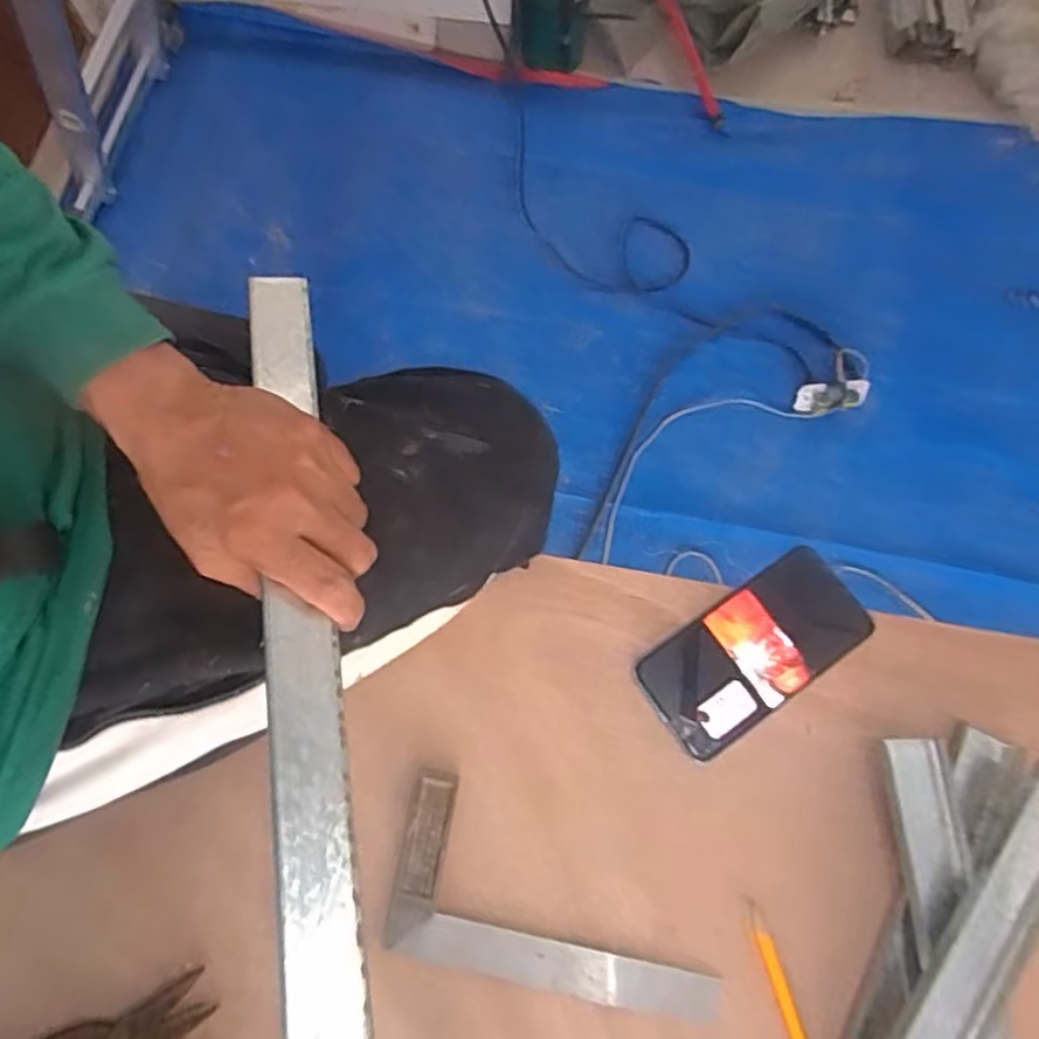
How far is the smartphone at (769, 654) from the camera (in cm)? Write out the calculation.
Opposite edges: (661, 720), (845, 585)
Real span across the line of sight ≈ 15.4 cm
Span in pixels = √((845 − 661)² + (720 − 585)²) = 228 px
Focal length ≈ 750 px
Depth = focal length × real span / span in pixels = 750 × 15.4 / 228 = 50.7 cm
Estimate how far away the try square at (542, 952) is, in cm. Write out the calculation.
Opposite edges: (388, 899), (719, 984)
Real span across the line of sight ≈ 20.8 cm
Span in pixels = √((719 − 388)² + (984 − 899)²) = 342 px
Depth = focal length × real span / span in pixels = 750 × 20.8 / 342 = 45.6 cm
